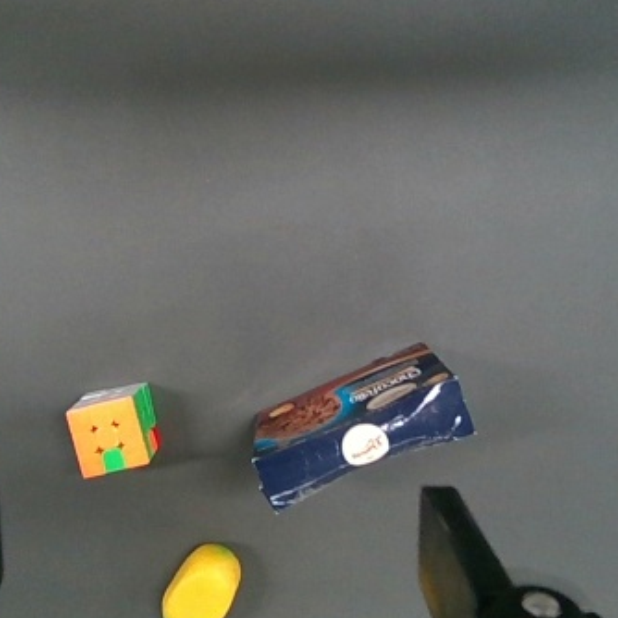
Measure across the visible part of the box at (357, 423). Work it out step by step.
Physical span ≈ 15.7 cm
Opposite edges: (253, 464), (460, 383)
Span in the image = √((460 - 253)² + (464 - 383)²) = 222 px
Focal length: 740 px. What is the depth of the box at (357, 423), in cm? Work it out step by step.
Distance from the camera = focal length × physical span / span in the image = 740 × 15.7 / 222 = 52.3 cm
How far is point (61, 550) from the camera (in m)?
0.645
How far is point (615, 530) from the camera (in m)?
0.631
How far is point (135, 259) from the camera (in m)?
0.627
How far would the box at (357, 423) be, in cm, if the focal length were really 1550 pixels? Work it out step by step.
Distance from the camera = focal length × physical span / span in the image = 1550 × 15.7 / 222 = 109.6 cm
